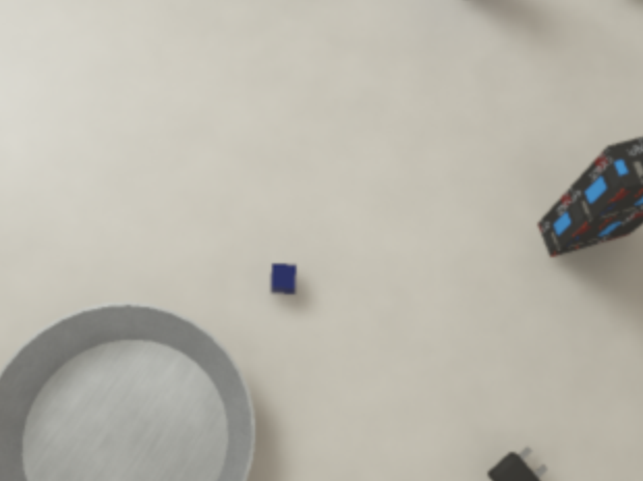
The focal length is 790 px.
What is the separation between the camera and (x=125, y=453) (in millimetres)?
726

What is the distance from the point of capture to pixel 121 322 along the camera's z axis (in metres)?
0.74

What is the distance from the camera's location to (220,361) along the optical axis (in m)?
0.73

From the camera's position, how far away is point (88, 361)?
75.1 centimetres

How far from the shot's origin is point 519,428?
0.75 metres

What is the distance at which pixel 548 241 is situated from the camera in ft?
2.63

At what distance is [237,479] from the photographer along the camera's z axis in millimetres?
691

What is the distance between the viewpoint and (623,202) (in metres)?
0.67
